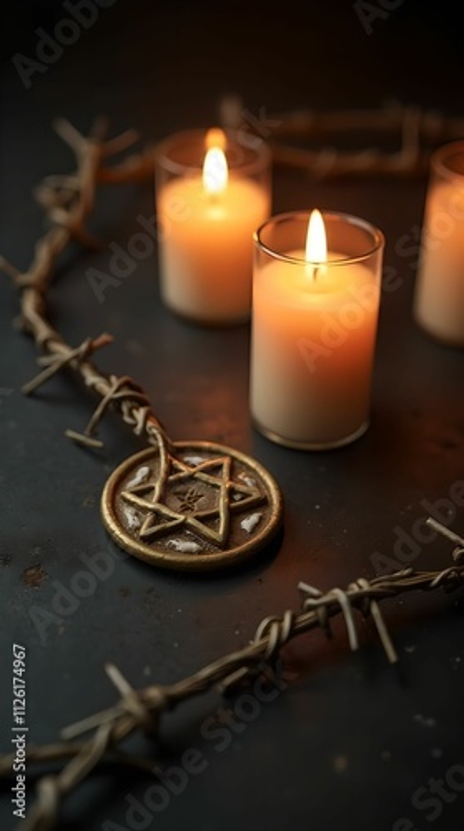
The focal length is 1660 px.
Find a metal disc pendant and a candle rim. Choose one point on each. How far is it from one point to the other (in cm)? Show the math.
Metal disc pendant: at (192, 506), depth ~ 52.4 cm
Candle rim: at (330, 216), depth ~ 57.4 cm
Gap in the image plane ~ 10.8 cm
Depth gap = 57.4 - 52.4 = 5.0 cm
Total distance = sqrt(gap in the image plane**2 + depth gap**2) = sqrt(10.8**2 + 5.0**2) = 11.9 cm
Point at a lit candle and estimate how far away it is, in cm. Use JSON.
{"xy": [315, 328], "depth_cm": 54.6}
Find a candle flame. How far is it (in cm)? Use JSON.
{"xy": [316, 240], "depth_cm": 55.4}
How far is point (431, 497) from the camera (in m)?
0.542
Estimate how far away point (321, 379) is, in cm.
55.4
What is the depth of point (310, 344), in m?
0.549
